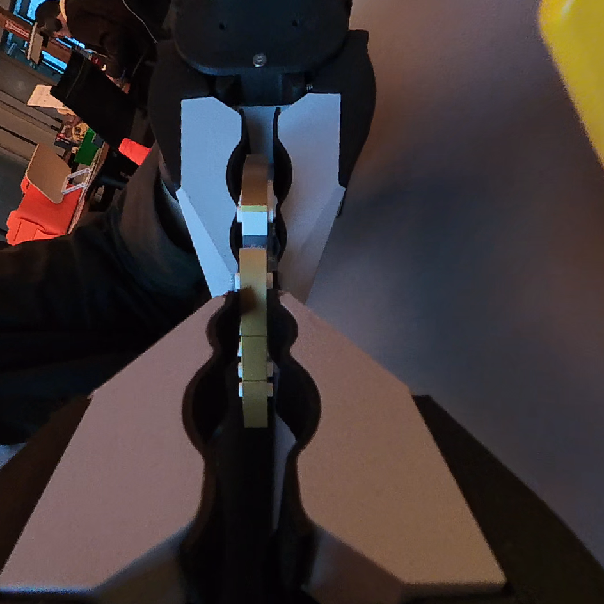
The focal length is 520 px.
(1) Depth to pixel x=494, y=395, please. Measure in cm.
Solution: About 17.8 cm
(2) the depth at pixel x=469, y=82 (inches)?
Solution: About 10.3 in
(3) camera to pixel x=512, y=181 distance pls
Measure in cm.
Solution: About 21.2 cm
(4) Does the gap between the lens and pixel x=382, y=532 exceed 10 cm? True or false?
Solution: False
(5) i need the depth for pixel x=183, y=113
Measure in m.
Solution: About 0.211 m
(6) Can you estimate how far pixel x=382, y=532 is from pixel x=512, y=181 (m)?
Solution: About 0.176 m
